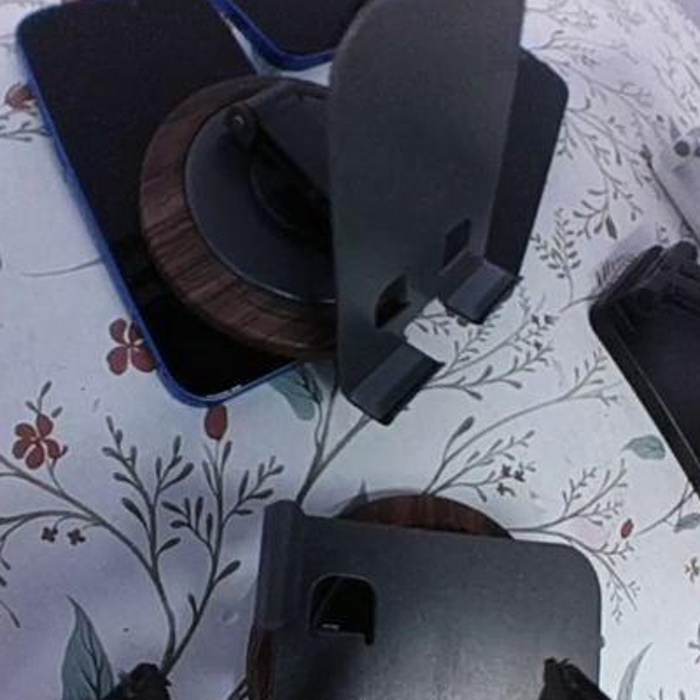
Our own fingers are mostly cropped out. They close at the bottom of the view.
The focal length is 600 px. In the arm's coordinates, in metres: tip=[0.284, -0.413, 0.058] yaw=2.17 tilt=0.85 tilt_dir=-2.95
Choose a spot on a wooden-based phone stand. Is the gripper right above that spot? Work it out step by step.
Wooden-based phone stand: pixel (422, 160)
Where the gripper would land: (308, 676)
Gap right in the image ≈ 0.011 m
Gap up in the image ≈ 0.104 m
Image right, in the arm's axes = (cos(yaw), sin(yaw)) = (cos(2.17), sin(2.17)) = (-0.564, 0.826)
Image up, in the arm's axes = (-sin(yaw), cos(yaw)) = (-0.826, -0.564)
Move = gap right · image right + gap up · image up = 0.011 · (-0.564, 0.826) + 0.104 · (-0.826, -0.564) = (-0.092, -0.050) m
Goal = tip + move = (0.284, -0.413) + (-0.092, -0.050) = (0.192, -0.463) m
Length of the move = √((-0.092)² + (-0.050)²) = 0.105 m
Lined up (within 0.02 m)? 0.105 ≥ 0.02, so no
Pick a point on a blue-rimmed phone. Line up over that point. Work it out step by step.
Blue-rimmed phone: pixel (116, 142)
Where the gripper would land: (308, 676)
Gap right in the image ≈ -0.056 m
Gap up in the image ≈ 0.135 m
Image right, in the arm's axes = (cos(yaw), sin(yaw)) = (cos(2.17), sin(2.17)) = (-0.564, 0.826)
Image up, in the arm's axes = (-sin(yaw), cos(yaw)) = (-0.826, -0.564)
Move = gap right · image right + gap up · image up = -0.056 · (-0.564, 0.826) + 0.135 · (-0.826, -0.564) = (-0.080, -0.122) m
Goal = tip + move = (0.284, -0.413) + (-0.080, -0.122) = (0.204, -0.535) m
Length of the move = √((-0.080)² + (-0.122)²) = 0.146 m
Lined up already (within 0.02 m)? 0.146 ≥ 0.02, so no
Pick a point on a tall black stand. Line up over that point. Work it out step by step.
Tall black stand: pixel (676, 387)
Where the gripper would land: (308, 676)
Gap right in the image ≈ 0.160 m
Gap up in the image ≈ 0.091 m
Image right, in the arm's axes = (cos(yaw), sin(yaw)) = (cos(2.17), sin(2.17)) = (-0.564, 0.826)
Image up, in the arm's axes = (-sin(yaw), cos(yaw)) = (-0.826, -0.564)
Move = gap right · image right + gap up · image up = 0.160 · (-0.564, 0.826) + 0.091 · (-0.826, -0.564) = (-0.165, 0.081) m
Goal = tip + move = (0.284, -0.413) + (-0.165, 0.081) = (0.119, -0.332) m
Length of the move = √((-0.165)² + 0.081²) = 0.184 m
Lined up already (within 0.02 m)? 0.184 ≥ 0.02, so no
